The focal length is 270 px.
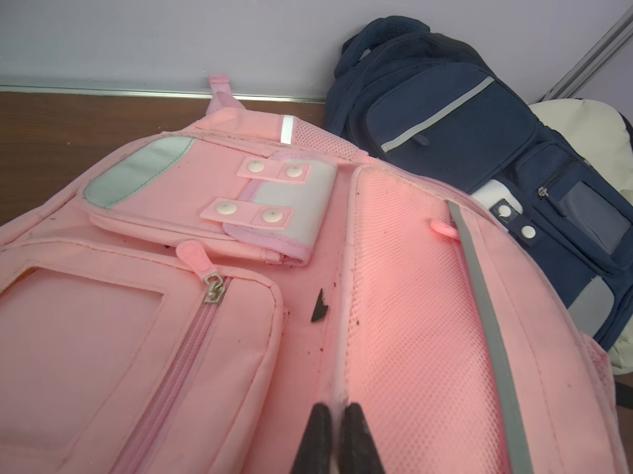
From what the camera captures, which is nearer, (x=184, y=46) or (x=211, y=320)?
(x=211, y=320)

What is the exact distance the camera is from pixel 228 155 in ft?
0.736

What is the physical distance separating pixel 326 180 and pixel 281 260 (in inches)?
3.04

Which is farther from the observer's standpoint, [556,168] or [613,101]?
[613,101]

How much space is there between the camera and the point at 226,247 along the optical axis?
172 mm

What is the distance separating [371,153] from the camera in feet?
0.993

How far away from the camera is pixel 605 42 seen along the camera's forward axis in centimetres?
44.9

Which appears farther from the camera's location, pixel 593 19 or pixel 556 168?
pixel 593 19

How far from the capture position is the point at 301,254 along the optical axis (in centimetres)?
17.0

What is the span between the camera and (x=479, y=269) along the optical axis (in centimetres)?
16.2

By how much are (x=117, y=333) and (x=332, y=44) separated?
1.301 ft

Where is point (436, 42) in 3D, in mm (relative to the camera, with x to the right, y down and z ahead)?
(158, -239, 343)

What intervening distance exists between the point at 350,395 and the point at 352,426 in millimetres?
24

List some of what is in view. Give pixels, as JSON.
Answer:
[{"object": "mesh panel", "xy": [397, 286]}]

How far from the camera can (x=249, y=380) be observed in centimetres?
13.5

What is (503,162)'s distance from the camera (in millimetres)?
301

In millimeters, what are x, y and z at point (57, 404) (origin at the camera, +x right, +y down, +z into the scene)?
(-119, 72, 128)

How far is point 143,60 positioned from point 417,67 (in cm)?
34.7
